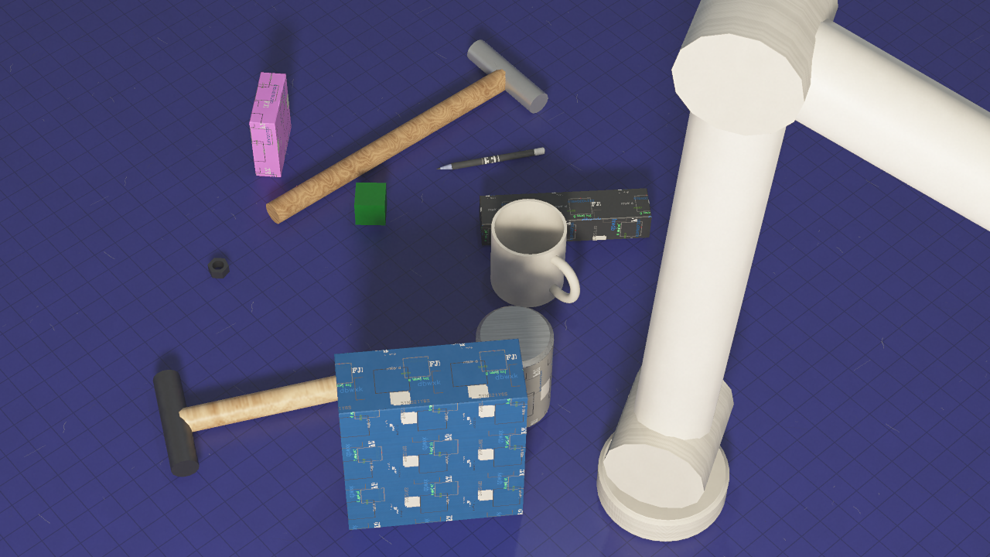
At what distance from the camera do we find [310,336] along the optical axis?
6.320 feet

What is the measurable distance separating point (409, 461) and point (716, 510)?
298mm

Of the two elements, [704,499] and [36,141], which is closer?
[704,499]

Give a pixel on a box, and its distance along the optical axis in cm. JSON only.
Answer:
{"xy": [432, 432], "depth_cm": 167.3}

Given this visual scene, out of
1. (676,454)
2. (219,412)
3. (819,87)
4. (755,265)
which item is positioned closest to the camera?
(819,87)

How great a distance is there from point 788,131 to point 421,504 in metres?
0.648

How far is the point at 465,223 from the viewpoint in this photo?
2.023m

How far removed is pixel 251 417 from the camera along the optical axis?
72.75 inches

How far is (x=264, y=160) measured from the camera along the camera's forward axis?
6.697 feet

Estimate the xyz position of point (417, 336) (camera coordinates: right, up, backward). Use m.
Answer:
(-0.079, -0.059, -1.927)

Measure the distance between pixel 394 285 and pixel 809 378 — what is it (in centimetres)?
43.4

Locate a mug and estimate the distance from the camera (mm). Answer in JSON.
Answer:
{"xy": [530, 271], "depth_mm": 1908}

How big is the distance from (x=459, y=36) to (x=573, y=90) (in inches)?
6.13

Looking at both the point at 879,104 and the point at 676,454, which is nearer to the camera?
the point at 879,104

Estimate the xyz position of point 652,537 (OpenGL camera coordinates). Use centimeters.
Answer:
(14.7, -24.2, -177.2)

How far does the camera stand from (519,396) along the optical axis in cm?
164.8

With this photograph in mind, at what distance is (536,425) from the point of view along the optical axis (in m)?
1.861

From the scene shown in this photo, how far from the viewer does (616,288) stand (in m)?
1.970

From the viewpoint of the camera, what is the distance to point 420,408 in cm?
164.1
